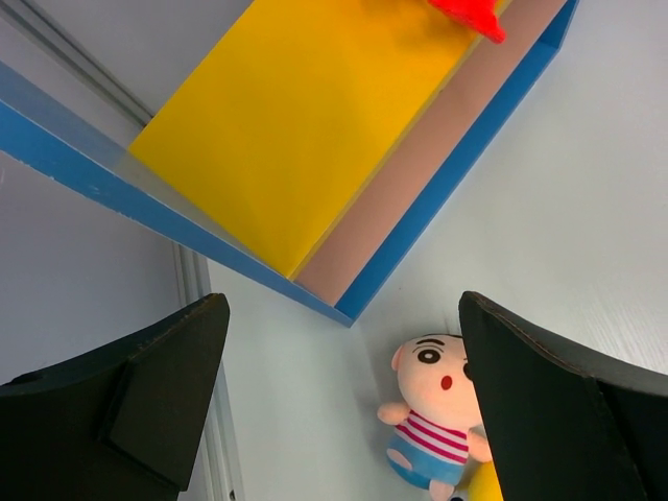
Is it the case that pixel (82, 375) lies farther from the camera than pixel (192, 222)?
No
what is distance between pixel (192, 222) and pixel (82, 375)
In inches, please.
4.5 inches
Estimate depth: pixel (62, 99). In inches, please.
21.2 inches
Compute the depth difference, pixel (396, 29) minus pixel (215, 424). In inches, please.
-9.5 inches
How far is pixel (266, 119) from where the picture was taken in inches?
13.3 inches
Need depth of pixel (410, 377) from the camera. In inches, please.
17.2 inches
